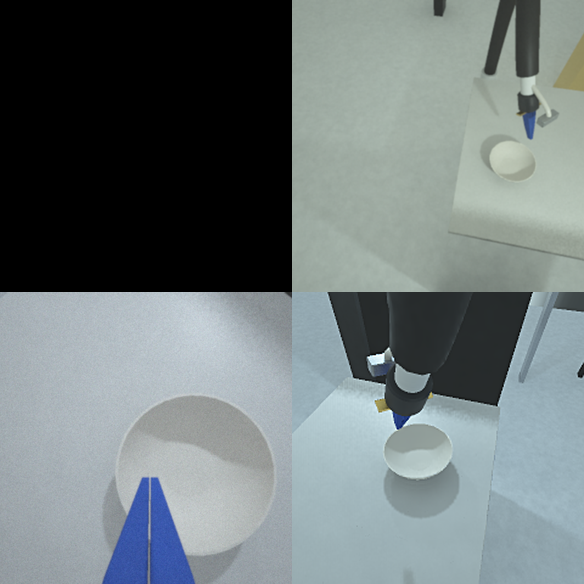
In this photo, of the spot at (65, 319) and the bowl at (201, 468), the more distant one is the spot at (65, 319).
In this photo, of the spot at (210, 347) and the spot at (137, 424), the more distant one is the spot at (210, 347).
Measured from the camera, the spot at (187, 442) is 280 mm away.
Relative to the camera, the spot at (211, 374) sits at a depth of 294 mm.
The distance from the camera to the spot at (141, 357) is 302 mm.
